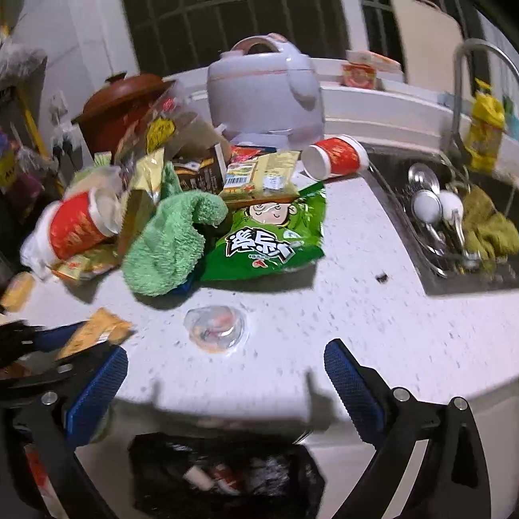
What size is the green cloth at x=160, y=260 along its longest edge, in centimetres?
9.7 cm.

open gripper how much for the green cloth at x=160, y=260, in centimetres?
4.8 cm.

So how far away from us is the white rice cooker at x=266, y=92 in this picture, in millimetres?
279 mm.

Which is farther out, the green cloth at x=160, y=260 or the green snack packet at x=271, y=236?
The green snack packet.

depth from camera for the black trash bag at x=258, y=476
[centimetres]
60.0 cm.

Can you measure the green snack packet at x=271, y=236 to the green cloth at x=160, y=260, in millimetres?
94 mm.

